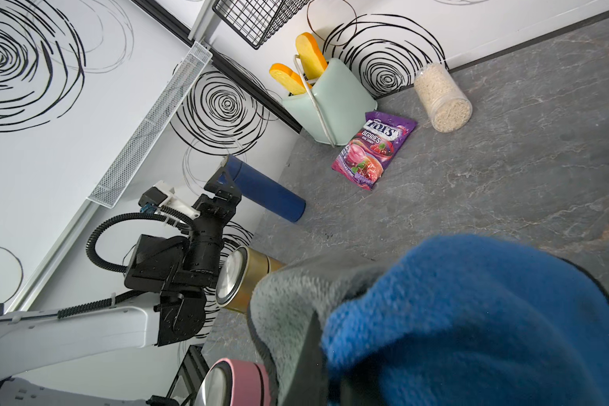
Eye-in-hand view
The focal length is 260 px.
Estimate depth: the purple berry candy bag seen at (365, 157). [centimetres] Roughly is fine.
Approximately 54 centimetres.
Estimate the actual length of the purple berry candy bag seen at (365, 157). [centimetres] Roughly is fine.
It measures roughly 16 centimetres.
